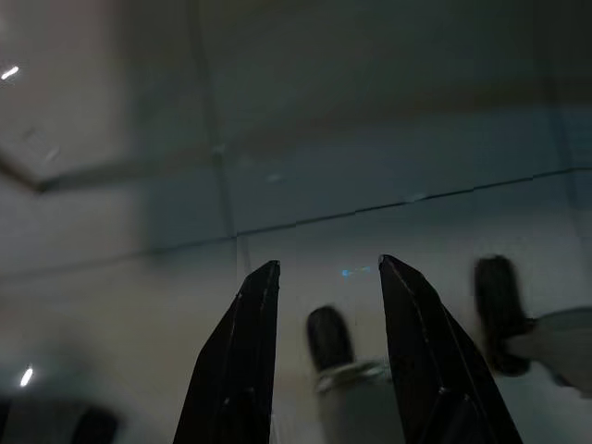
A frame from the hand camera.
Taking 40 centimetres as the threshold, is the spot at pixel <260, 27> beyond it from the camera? yes
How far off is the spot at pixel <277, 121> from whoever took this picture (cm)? 80.9
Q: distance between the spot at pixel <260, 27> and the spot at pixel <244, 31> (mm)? 38
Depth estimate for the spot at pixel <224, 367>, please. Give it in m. 0.073
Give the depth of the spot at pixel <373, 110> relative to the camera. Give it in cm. 82.3
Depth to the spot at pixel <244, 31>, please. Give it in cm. 85.6
